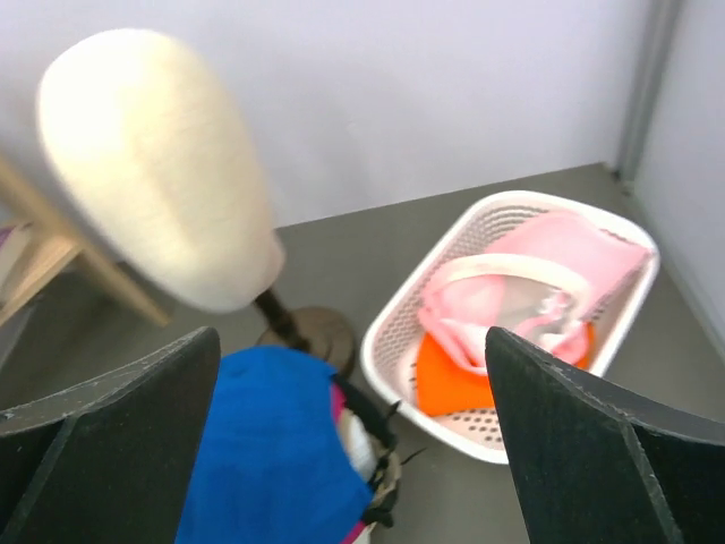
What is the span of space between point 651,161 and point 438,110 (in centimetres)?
33.8

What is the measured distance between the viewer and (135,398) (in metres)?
0.09

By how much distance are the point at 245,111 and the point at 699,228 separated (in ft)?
2.16

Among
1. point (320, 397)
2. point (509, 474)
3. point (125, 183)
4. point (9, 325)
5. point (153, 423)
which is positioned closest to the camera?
point (153, 423)

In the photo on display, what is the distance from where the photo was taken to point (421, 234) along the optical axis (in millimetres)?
743

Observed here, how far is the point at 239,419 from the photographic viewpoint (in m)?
0.33

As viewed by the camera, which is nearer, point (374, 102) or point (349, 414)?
point (349, 414)

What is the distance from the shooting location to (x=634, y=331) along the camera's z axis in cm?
55.2

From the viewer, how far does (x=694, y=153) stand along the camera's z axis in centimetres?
56.4

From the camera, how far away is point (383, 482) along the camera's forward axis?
1.269 ft

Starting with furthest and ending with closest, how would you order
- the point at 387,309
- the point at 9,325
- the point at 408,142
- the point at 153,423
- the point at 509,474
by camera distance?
the point at 9,325
the point at 408,142
the point at 387,309
the point at 509,474
the point at 153,423

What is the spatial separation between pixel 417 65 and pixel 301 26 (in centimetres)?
16.6

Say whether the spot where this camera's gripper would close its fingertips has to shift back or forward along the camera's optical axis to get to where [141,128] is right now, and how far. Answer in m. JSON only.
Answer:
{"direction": "forward", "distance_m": 0.146}

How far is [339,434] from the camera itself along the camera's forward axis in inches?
14.44

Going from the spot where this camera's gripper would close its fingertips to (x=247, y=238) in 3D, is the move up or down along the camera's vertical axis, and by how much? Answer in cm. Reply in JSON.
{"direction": "up", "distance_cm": 5.1}

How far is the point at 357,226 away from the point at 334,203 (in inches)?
2.41

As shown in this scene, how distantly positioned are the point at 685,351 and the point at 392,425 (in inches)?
14.23

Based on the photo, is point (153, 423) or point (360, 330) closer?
point (153, 423)

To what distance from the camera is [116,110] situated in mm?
291

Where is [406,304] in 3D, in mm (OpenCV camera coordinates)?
(56, 37, 573)

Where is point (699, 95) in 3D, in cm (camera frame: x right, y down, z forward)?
(41.2, -22.0, 53.6)

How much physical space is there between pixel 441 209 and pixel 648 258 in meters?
0.34

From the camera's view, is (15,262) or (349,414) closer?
(349,414)

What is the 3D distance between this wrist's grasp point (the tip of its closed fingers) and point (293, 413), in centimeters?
22.3

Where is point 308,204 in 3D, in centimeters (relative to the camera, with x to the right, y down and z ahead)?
(-9.8, -13.0, 81.0)

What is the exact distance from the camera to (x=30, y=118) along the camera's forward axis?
26.20 inches

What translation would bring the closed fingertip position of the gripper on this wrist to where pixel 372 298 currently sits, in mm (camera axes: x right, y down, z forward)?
(19, 15, 535)
